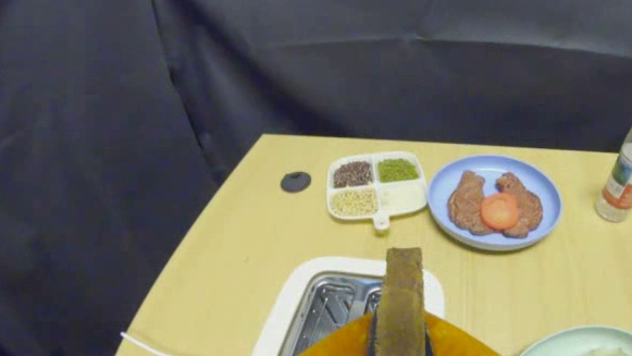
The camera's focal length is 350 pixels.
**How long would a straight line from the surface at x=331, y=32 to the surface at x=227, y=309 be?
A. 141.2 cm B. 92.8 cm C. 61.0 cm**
C

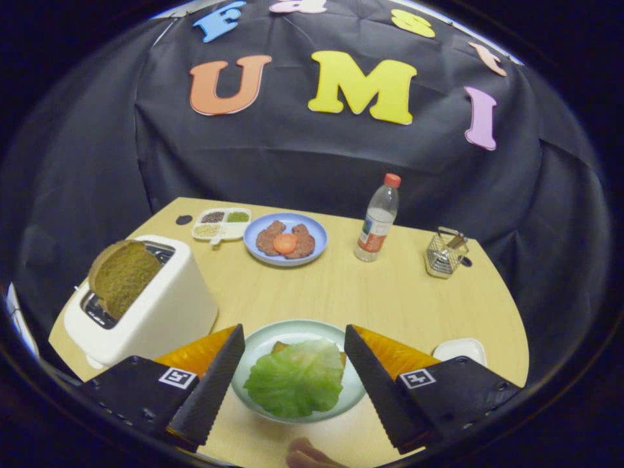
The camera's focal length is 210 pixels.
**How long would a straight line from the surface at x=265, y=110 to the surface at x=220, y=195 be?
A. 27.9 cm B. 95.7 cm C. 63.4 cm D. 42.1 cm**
D

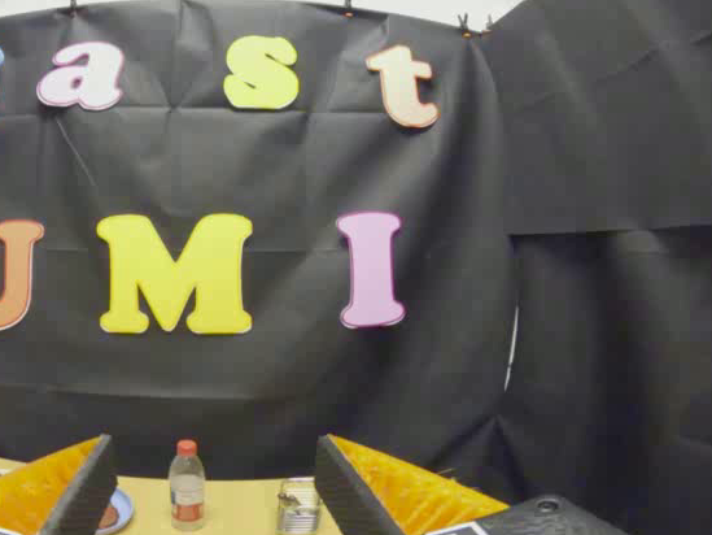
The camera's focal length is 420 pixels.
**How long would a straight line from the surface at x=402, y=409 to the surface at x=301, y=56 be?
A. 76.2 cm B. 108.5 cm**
B

